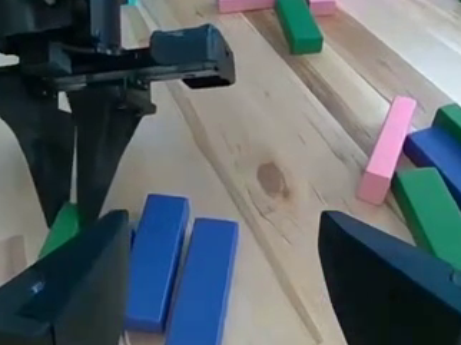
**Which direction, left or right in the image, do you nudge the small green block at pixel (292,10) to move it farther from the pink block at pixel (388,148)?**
left

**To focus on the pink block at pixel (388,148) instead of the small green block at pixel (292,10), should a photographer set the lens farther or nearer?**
nearer

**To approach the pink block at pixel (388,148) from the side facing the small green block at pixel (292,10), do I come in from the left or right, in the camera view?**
left

